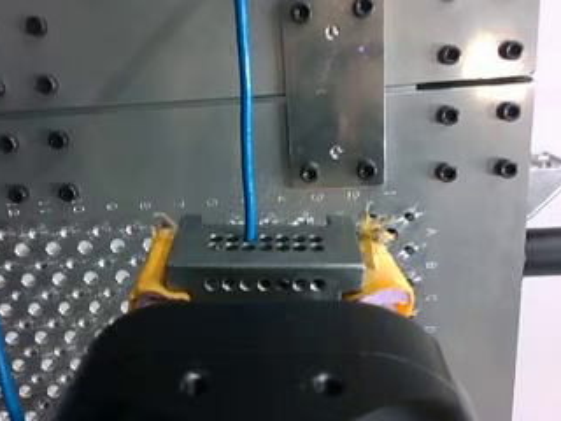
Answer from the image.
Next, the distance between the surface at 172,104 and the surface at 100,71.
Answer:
4.2 cm.
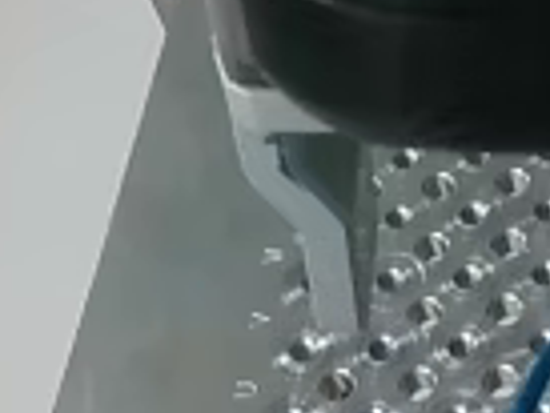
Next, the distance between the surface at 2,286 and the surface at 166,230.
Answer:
99.2 cm.
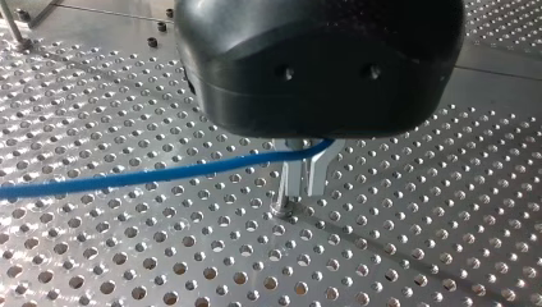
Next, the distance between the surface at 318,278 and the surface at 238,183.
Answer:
9.5 cm.
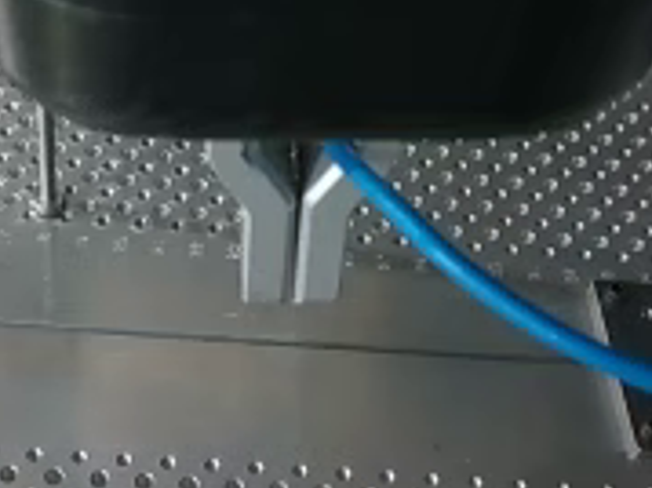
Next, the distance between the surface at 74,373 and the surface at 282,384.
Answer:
9.9 cm.
